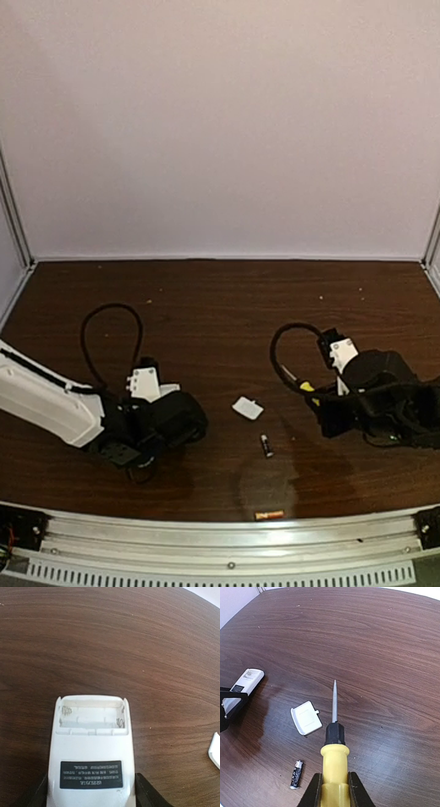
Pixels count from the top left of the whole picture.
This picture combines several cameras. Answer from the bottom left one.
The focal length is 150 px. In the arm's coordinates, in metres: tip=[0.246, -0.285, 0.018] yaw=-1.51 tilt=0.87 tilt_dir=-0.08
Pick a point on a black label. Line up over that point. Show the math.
Black label: at (91, 774)
Spot straight below the gripper: (91, 781)
Gap right in the image ≈ -0.002 m
Gap up in the image ≈ 0.005 m
Image right, in the arm's axes = (cos(yaw), sin(yaw)) = (cos(-1.51), sin(-1.51)) = (0.061, -0.998)
Image up, in the arm's axes = (-sin(yaw), cos(yaw)) = (0.998, 0.061)
Move = gap right × image right + gap up × image up = -0.002 × (0.061, -0.998) + 0.005 × (0.998, 0.061) = (0.005, 0.002) m
Target = tip + move = (0.246, -0.285) + (0.005, 0.002) = (0.251, -0.283) m
Length of the move = √(0.005² + 0.002²) = 0.005 m
Lined up before moving (within 0.02 m)? 0.005 < 0.02, so yes
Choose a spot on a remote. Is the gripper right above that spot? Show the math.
Remote: at (91, 752)
Spot straight below the gripper: (91, 781)
Gap right in the image ≈ -0.001 m
Gap up in the image ≈ 0.019 m
Image right, in the arm's axes = (cos(yaw), sin(yaw)) = (cos(-1.51), sin(-1.51)) = (0.061, -0.998)
Image up, in the arm's axes = (-sin(yaw), cos(yaw)) = (0.998, 0.061)
Move = gap right × image right + gap up × image up = -0.001 × (0.061, -0.998) + 0.019 × (0.998, 0.061) = (0.019, 0.002) m
Target = tip + move = (0.246, -0.285) + (0.019, 0.002) = (0.265, -0.283) m
Length of the move = √(0.019² + 0.002²) = 0.019 m
Lined up (within 0.02 m)? 0.019 < 0.02, so yes
